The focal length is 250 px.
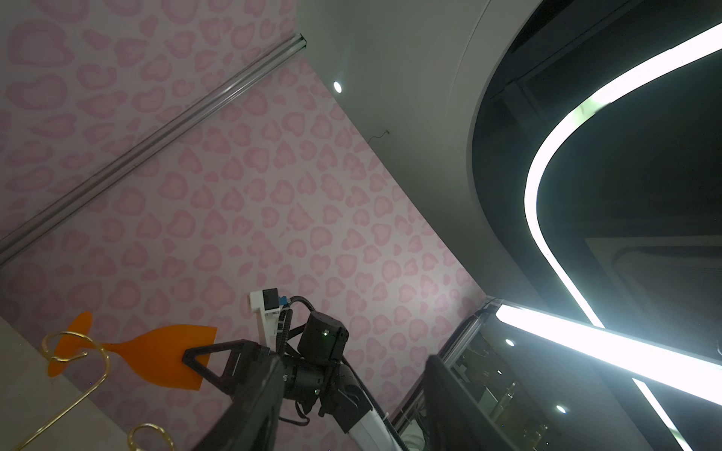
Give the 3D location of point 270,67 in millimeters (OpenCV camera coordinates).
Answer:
(-235, -429, 735)

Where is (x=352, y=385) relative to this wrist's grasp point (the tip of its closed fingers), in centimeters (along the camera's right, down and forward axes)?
(0.3, 19.0, 31.3)

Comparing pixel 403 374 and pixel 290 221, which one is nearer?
pixel 290 221

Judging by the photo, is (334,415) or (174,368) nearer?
(174,368)

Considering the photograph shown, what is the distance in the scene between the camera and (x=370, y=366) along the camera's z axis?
79.9 cm

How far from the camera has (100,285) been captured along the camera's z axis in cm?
62.9

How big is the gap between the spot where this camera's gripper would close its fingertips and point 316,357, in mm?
345

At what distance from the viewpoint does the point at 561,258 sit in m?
2.092

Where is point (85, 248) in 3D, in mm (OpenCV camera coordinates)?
(-656, 52, 624)

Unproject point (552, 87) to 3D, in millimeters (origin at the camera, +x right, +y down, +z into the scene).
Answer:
(1395, -891, 1743)

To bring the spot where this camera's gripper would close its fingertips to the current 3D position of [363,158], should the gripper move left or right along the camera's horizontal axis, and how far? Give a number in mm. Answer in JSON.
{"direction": "right", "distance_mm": 41}

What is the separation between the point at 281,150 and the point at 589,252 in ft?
7.779

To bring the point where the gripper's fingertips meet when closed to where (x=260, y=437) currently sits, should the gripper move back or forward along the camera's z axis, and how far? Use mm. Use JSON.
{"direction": "back", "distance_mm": 19}

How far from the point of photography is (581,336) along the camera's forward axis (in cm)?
59.5

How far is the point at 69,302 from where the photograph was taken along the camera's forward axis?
2.003 feet

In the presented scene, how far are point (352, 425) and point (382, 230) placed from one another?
537 mm

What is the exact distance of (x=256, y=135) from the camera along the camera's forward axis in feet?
2.436

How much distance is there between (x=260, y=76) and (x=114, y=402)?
87.8 centimetres

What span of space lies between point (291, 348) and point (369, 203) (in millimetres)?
518

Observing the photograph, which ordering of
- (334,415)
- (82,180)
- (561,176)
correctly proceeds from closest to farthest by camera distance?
(334,415) < (82,180) < (561,176)

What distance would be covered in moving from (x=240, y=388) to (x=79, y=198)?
0.617 meters

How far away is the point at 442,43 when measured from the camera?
1599 millimetres

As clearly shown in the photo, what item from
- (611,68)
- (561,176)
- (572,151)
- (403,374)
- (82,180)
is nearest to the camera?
(82,180)

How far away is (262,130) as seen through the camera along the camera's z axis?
74.8 cm

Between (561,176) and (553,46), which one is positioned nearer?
(553,46)

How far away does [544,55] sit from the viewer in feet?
5.365

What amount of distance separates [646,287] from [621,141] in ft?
3.201
